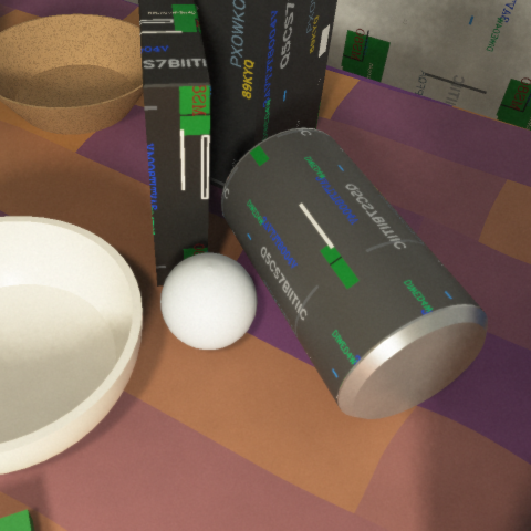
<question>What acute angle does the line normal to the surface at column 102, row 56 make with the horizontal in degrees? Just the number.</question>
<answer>33</answer>
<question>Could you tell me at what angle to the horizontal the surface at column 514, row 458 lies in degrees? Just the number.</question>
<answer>0</answer>
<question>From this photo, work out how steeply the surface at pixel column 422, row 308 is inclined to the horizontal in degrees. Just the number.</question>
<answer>6</answer>
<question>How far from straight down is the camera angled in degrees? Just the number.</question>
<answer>43</answer>
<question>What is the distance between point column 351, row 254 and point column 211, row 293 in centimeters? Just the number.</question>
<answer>6</answer>
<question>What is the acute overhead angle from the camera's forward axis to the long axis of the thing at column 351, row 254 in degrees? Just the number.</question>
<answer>30</answer>
